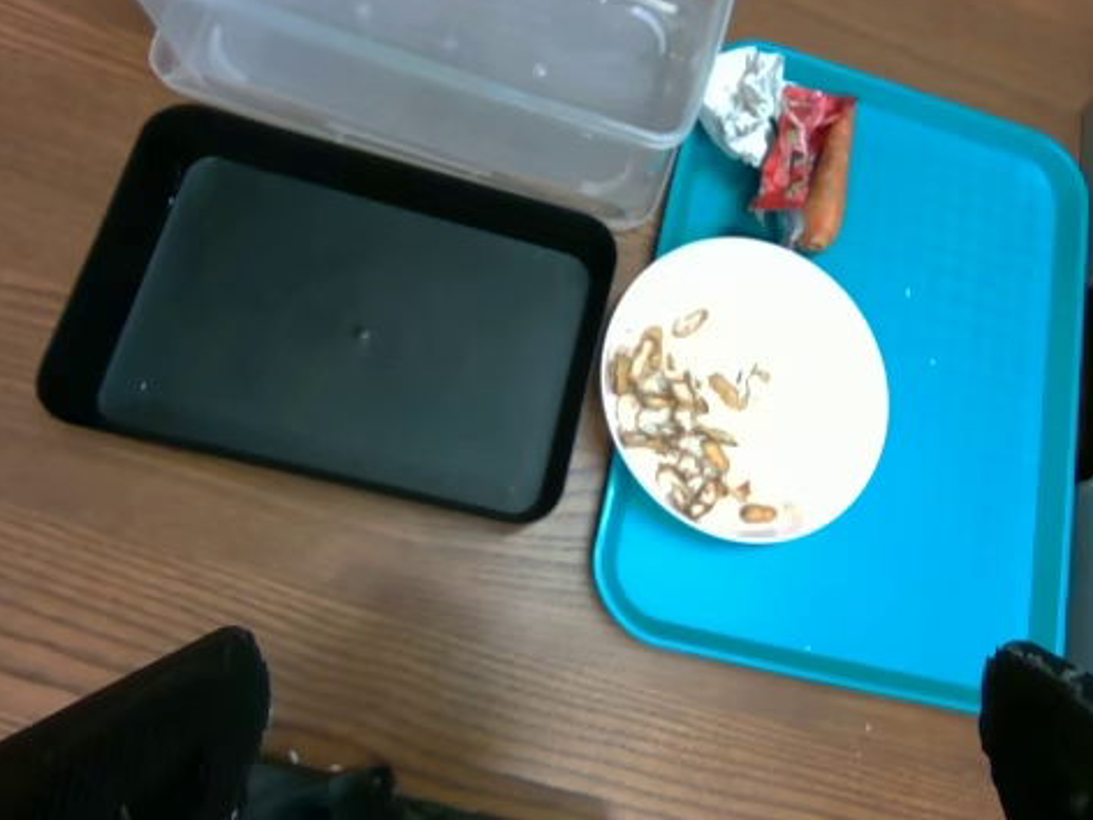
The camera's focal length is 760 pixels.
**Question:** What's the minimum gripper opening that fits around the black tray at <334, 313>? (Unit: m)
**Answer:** I'd estimate 0.189 m.

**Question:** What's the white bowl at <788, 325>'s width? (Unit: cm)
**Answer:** It's about 18.6 cm across.

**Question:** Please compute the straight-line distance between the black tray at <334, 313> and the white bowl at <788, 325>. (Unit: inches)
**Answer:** Somewhere around 10.9 in.

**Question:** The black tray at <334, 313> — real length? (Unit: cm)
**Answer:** close to 27.6 cm

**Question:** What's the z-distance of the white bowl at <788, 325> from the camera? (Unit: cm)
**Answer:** Looks like 47.6 cm.

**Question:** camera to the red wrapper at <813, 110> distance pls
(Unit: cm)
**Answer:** Its depth is about 50.8 cm.

